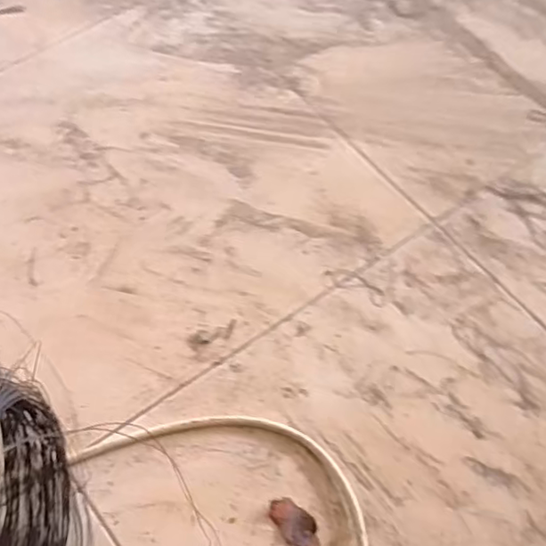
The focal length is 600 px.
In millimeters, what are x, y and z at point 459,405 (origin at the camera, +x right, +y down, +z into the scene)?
(181, 138, 635)

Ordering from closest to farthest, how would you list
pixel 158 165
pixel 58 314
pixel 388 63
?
1. pixel 58 314
2. pixel 158 165
3. pixel 388 63

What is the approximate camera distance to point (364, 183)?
0.766 meters

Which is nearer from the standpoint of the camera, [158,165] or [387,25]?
[158,165]

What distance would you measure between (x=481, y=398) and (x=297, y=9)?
1.833 ft

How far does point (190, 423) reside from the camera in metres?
0.578

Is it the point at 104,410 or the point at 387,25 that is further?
the point at 387,25

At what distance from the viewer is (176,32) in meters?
0.848

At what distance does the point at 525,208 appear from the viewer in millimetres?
769

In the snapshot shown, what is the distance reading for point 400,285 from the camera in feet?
2.306

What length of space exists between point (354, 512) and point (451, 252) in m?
0.317

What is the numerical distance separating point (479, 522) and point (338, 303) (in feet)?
0.846

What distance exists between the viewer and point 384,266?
27.97 inches

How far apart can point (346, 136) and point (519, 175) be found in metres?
0.200

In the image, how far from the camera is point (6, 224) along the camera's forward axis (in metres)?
0.673

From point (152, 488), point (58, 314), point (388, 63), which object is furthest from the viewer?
point (388, 63)

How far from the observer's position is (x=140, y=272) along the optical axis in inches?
26.32

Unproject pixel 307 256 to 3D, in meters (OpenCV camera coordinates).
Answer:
(0.033, -0.011, 0.707)

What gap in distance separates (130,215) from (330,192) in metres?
0.231

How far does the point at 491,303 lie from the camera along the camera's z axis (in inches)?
27.72

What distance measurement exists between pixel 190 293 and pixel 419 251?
256 mm

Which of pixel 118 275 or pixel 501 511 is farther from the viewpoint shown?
pixel 118 275

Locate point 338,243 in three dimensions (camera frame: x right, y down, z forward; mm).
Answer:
(67, -25, 720)
